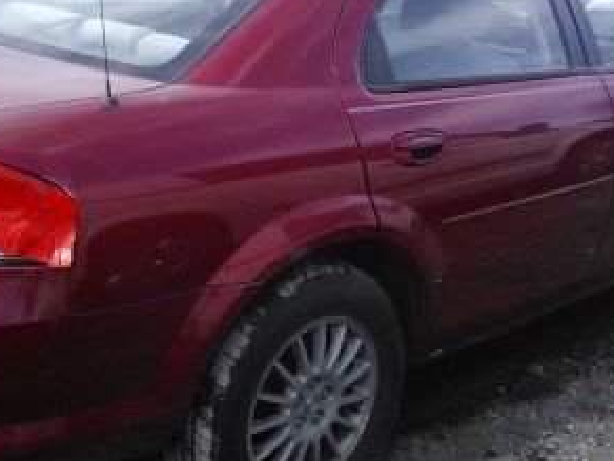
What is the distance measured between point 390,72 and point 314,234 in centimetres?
55

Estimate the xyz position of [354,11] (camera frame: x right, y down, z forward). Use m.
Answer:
(0.12, -0.55, 2.86)

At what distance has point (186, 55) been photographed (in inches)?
104

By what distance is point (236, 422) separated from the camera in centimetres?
261

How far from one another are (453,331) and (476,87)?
69 cm

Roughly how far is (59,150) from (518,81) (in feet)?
5.16

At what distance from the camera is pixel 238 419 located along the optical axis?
8.56ft

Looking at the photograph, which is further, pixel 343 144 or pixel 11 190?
pixel 343 144

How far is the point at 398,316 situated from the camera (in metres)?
3.08

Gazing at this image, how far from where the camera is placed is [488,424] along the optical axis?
11.5ft

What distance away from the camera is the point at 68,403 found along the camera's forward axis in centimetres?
229

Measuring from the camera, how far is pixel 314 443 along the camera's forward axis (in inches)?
113

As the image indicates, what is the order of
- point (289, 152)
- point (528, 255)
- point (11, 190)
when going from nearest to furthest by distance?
point (11, 190) < point (289, 152) < point (528, 255)

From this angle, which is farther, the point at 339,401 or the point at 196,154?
the point at 339,401

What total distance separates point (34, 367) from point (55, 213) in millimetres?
307

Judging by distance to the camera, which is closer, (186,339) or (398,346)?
(186,339)

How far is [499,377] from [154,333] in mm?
1756

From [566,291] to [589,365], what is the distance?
1.43ft

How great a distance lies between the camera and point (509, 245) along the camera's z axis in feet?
10.8

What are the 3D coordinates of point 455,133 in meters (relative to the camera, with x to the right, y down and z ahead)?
(0.39, -0.26, 3.01)

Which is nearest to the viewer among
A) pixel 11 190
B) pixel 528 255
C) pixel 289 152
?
pixel 11 190

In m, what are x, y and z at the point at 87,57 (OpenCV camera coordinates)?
(-0.53, -0.42, 2.70)

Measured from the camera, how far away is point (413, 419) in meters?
3.49
